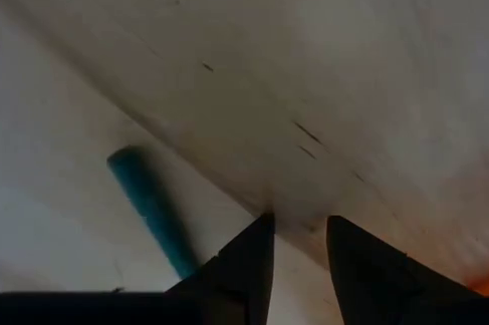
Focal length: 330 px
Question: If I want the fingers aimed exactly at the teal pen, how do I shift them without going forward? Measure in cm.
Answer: 5.0 cm left and 1.6 cm up

